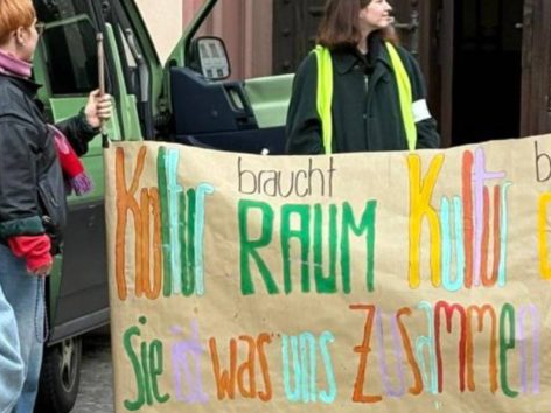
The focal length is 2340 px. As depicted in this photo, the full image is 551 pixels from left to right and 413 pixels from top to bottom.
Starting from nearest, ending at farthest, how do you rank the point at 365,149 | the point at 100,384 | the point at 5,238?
the point at 5,238 < the point at 365,149 < the point at 100,384

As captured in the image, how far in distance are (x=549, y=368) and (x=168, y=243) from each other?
1.38 meters

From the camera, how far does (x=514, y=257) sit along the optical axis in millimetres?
8014

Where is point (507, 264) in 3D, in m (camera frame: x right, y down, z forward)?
(0.80, 0.20, 8.01)

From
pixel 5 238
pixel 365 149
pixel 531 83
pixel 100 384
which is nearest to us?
pixel 5 238

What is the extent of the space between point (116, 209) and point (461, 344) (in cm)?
128

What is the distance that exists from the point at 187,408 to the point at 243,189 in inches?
30.9

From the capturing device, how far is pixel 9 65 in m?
7.71

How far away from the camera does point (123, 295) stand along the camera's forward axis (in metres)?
8.10

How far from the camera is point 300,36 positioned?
52.9 ft

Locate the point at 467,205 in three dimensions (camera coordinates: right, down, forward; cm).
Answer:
(66, 0, 805)

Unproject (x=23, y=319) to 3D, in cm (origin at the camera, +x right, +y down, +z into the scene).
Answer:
(-83, 37, 772)

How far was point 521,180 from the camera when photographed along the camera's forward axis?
8050 millimetres

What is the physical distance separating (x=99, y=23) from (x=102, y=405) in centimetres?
169

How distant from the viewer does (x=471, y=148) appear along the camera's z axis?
317 inches

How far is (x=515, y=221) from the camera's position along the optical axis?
26.4 ft

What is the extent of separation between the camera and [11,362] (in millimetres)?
2612

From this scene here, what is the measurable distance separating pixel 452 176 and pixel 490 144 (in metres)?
0.18

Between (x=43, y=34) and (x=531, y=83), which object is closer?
(x=43, y=34)

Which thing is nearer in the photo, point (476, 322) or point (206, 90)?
point (476, 322)

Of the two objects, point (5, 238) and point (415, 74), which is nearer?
point (5, 238)

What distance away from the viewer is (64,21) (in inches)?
393

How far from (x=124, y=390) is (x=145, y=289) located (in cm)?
35
